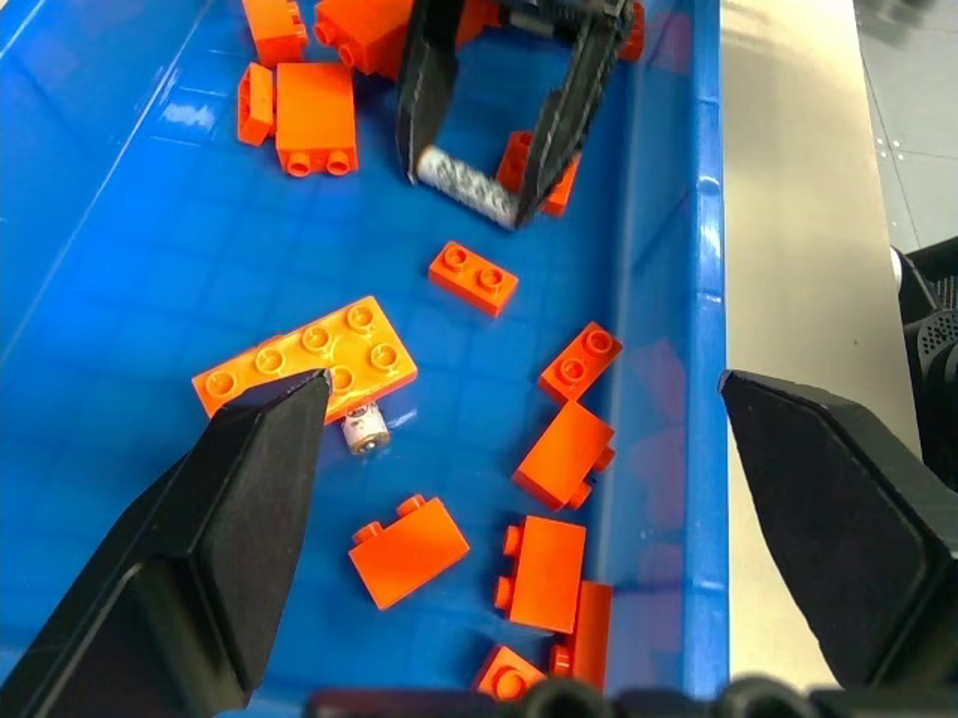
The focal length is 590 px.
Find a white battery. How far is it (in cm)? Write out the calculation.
Location: (440, 171)
Edge pixels: (419, 158), (517, 213)
Apparent span = sqrt((517 - 419)**2 + (213 - 158)**2) = 112 px
Real span ~ 4.3 cm
Depth = focal length * real span / apparent span = 590 * 4.3 / 112 = 22.7 cm
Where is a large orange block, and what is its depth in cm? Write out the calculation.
Location: (536, 597)
Edge pixels: (531, 626), (550, 520)
Apparent span = sqrt((550 - 531)**2 + (626 - 520)**2) = 108 px
Real span ~ 2.9 cm
Depth = focal length * real span / apparent span = 590 * 2.9 / 108 = 15.8 cm
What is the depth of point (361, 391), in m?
0.170
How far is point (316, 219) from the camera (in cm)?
21.5
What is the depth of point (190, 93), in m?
0.233
